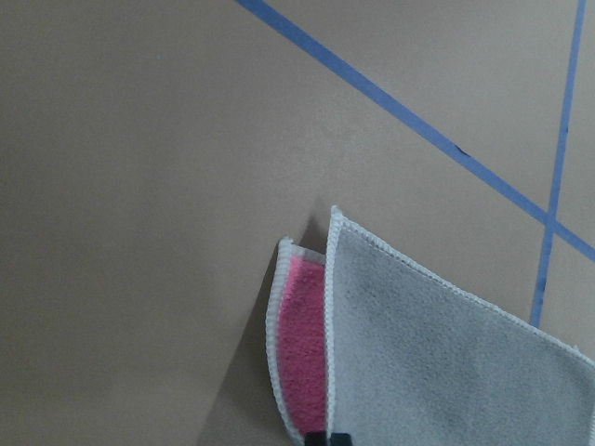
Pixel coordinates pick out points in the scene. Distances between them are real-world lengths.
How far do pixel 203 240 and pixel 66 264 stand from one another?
0.054 metres

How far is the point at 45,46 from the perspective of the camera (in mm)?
169

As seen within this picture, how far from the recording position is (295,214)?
0.214 metres

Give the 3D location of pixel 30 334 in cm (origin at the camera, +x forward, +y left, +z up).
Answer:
(15.7, 9.7, -4.0)

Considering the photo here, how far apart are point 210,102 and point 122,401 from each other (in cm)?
13.3

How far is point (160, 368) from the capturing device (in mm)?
176

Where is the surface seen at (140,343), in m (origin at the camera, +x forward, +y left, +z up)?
(0.174, 0.063, -0.048)

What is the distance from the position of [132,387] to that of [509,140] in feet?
0.918

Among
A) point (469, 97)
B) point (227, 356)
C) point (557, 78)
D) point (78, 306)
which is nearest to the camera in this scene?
point (78, 306)

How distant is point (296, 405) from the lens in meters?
0.194

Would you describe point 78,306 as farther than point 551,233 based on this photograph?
No

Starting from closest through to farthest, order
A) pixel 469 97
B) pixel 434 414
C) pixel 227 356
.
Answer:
pixel 227 356 → pixel 434 414 → pixel 469 97

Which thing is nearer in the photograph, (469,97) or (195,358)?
(195,358)

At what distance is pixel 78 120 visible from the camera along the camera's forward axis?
172mm

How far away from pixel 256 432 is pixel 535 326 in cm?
20.3

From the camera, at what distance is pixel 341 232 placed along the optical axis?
0.707 ft

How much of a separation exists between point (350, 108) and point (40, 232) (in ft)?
0.532

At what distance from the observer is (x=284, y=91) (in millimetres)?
220

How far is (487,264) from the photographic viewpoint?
0.894 feet

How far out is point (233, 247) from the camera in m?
0.197

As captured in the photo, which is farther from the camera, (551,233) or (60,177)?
(551,233)

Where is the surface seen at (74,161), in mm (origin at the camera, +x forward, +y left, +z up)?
(170, 88, 25)

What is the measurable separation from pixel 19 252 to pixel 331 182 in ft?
0.465
